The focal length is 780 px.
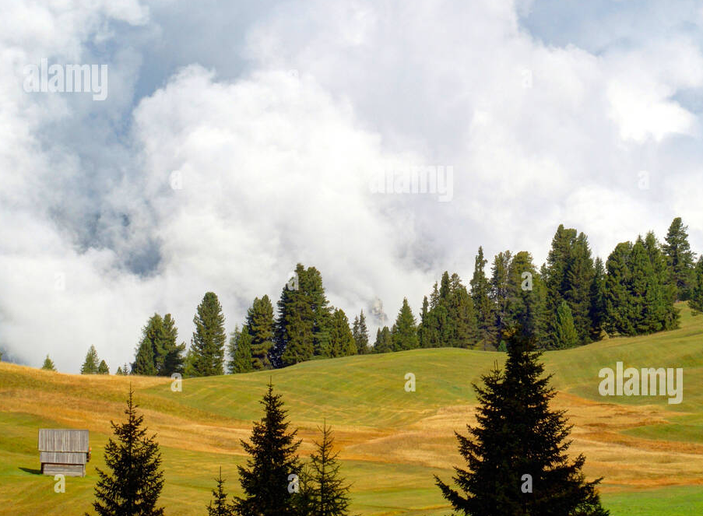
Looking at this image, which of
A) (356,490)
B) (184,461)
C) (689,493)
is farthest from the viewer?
(184,461)

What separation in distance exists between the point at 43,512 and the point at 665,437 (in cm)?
5464

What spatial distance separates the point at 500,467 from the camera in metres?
21.5

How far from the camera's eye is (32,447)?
65.3 meters

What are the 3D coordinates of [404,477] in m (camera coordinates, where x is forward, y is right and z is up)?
(58.17, 3.99, -16.16)

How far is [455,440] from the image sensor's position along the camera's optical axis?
243 ft

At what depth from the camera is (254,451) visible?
1053 inches

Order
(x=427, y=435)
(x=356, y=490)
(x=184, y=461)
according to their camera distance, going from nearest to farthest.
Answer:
1. (x=356, y=490)
2. (x=184, y=461)
3. (x=427, y=435)

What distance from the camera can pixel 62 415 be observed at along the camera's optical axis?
79.1 m

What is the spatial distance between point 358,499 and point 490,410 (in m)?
27.3

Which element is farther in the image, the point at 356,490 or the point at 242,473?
the point at 356,490

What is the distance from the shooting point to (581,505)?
2272cm

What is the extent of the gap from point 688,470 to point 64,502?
4094 cm

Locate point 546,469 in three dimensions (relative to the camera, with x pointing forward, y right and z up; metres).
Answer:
(23.47, 5.90, -6.39)

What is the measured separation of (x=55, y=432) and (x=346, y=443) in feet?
104

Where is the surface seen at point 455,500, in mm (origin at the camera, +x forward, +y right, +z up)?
(22797, 3035, -7015)

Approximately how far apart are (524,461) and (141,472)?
1403 centimetres

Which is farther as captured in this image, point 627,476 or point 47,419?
point 47,419

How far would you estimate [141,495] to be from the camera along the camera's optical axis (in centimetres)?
2808

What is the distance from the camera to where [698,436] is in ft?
237

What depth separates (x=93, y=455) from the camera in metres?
61.9

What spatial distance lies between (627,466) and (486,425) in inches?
1559

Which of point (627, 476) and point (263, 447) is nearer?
point (263, 447)
